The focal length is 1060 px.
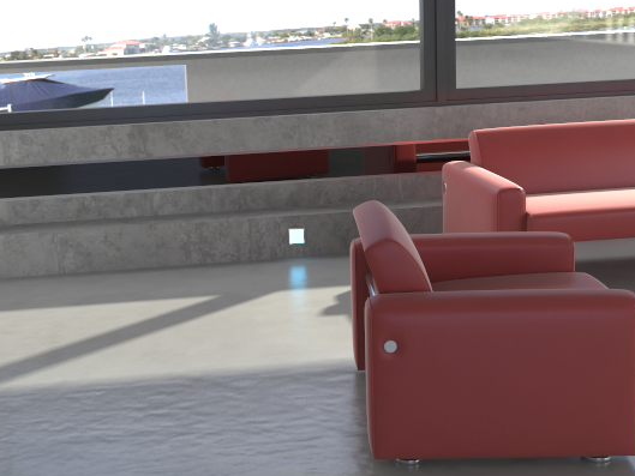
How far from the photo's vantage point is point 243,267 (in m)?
7.28

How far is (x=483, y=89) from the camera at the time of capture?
314 inches

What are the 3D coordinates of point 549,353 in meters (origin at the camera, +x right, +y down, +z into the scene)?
(0.87, 0.43, 4.15)

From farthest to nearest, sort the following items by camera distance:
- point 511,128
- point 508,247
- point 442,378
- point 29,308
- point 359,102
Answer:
1. point 359,102
2. point 511,128
3. point 29,308
4. point 508,247
5. point 442,378

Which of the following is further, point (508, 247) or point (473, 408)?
point (508, 247)

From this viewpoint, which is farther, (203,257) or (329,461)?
(203,257)

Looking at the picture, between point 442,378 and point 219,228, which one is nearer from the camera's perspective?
point 442,378

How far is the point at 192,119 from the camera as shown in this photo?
7560 mm

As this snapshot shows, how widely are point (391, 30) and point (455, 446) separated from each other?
4236 mm

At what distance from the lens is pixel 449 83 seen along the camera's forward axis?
791cm

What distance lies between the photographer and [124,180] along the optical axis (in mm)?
7485

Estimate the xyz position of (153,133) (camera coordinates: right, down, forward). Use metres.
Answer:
(-1.16, -0.74, 7.45)

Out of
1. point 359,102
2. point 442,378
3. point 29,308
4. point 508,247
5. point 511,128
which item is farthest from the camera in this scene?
point 359,102

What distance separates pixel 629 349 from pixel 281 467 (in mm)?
1408

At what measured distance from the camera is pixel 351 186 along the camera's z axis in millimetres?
7831

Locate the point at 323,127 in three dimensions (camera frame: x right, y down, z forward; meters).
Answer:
(0.04, -0.80, 7.69)

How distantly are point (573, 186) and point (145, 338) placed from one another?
308cm

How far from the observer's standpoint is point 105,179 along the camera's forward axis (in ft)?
24.5

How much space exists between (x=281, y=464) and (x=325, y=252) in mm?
3358

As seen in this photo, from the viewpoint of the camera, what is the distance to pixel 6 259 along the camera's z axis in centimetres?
713

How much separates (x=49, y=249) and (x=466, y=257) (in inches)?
129

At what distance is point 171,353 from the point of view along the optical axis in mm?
5614

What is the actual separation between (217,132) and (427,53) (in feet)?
5.43
